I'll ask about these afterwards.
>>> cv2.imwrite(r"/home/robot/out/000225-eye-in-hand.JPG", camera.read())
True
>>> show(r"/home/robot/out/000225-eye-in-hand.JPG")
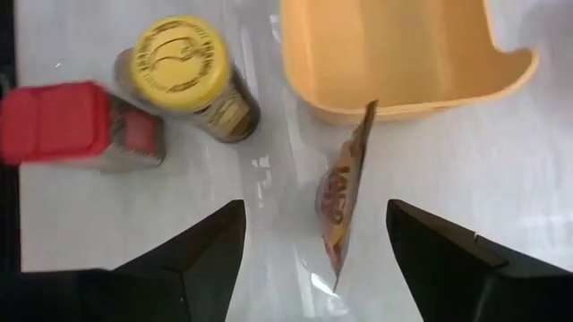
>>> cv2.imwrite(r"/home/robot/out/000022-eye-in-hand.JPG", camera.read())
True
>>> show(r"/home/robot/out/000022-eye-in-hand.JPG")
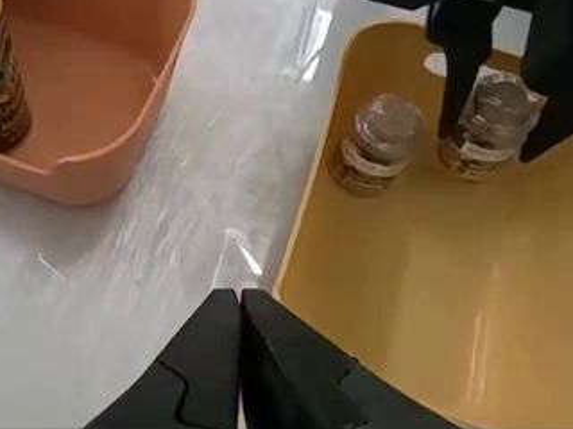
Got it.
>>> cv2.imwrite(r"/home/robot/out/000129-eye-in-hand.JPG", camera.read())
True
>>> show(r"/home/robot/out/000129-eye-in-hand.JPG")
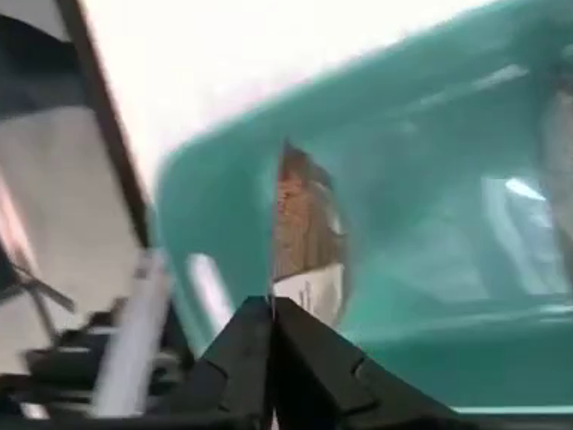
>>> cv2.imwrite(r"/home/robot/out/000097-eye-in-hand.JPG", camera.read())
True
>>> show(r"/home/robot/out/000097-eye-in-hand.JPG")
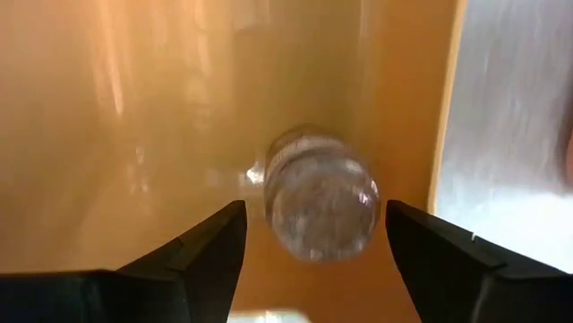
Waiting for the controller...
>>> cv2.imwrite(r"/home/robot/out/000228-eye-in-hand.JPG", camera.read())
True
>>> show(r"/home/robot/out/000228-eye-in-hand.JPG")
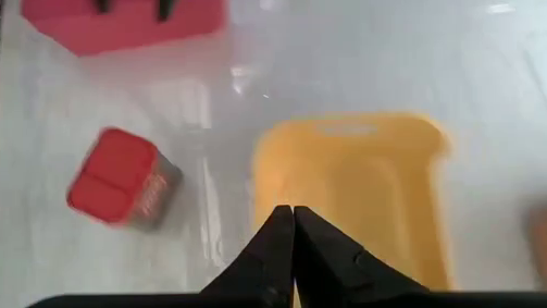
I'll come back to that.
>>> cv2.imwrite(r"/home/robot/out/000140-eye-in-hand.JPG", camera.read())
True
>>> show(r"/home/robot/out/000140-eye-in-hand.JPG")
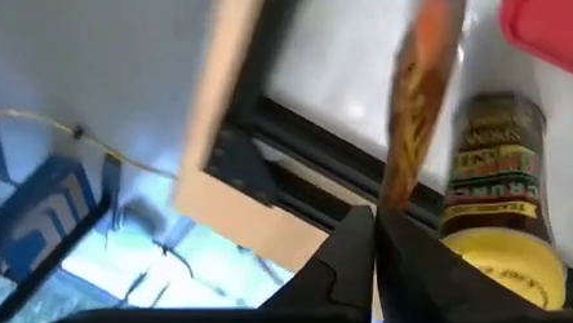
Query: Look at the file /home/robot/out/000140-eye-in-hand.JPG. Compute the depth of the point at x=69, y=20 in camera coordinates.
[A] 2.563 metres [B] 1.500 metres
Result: B
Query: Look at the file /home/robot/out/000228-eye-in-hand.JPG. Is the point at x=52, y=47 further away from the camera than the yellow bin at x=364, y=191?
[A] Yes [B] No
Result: A
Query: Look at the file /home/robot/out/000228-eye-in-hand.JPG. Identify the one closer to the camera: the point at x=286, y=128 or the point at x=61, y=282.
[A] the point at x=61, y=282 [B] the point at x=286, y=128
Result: B
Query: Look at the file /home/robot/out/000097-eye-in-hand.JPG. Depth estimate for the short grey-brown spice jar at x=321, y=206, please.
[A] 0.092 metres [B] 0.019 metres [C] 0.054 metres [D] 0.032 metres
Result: A
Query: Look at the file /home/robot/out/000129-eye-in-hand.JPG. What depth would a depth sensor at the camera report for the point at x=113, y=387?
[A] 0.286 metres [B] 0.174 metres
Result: A
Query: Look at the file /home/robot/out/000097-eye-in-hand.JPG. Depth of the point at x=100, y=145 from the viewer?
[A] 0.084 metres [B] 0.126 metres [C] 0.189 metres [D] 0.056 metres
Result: B
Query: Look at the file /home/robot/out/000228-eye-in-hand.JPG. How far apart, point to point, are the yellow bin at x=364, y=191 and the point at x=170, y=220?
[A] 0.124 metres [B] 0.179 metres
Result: B
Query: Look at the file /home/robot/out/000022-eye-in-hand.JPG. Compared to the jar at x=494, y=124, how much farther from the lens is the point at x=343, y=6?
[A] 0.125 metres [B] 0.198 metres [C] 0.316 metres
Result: A
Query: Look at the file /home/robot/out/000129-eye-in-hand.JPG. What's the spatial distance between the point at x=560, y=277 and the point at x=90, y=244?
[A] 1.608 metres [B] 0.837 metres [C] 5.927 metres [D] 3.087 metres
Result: A
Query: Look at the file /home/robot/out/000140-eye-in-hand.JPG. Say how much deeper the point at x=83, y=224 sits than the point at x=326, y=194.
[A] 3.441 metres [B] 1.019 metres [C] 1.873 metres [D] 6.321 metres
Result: C
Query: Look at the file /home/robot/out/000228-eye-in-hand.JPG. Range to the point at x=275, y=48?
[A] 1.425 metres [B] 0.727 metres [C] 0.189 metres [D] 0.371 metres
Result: D
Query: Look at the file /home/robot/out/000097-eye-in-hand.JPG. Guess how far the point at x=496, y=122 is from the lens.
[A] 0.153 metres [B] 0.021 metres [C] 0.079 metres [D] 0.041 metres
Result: A
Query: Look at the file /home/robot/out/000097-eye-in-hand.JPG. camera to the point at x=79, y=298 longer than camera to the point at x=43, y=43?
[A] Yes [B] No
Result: B
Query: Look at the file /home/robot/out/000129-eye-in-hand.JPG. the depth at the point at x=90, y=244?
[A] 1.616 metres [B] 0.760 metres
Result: A
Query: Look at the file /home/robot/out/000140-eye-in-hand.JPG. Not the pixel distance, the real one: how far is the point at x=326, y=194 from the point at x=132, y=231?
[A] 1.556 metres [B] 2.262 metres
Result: B
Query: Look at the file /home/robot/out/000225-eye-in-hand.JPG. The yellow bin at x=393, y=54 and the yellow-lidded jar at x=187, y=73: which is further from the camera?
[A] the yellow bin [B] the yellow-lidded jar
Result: A
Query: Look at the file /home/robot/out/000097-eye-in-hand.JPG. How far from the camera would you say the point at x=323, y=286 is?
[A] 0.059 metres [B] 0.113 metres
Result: B
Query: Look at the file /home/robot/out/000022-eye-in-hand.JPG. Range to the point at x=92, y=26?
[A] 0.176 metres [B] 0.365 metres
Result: B
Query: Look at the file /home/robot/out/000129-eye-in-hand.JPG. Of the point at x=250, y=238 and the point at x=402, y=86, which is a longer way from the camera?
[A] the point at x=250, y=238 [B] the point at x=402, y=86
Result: A
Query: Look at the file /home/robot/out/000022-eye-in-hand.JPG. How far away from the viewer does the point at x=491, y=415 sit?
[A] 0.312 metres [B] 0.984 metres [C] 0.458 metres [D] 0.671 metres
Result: A
